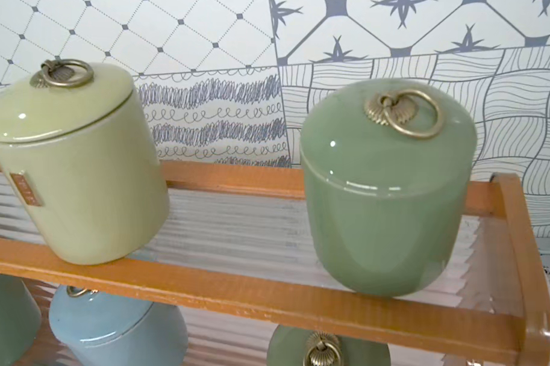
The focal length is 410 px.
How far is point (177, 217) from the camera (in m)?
0.27
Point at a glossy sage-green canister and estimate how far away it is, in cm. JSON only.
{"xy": [387, 136], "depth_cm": 15.7}
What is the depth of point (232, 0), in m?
0.43
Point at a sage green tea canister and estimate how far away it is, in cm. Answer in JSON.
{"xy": [65, 128], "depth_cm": 19.2}
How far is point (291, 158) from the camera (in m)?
0.55
